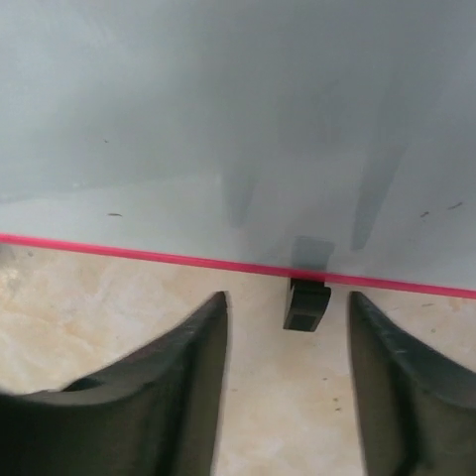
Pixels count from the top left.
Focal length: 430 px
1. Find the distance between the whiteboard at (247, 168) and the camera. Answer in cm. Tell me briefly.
Close to 11.6 centimeters.
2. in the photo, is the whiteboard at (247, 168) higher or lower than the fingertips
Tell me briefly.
The whiteboard at (247, 168) is higher in the photo.
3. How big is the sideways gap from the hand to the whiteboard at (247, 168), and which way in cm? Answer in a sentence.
My estimate is 1.1 centimeters to the left.
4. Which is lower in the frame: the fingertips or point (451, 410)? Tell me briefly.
In the frame, point (451, 410) appears lower than the fingertips.
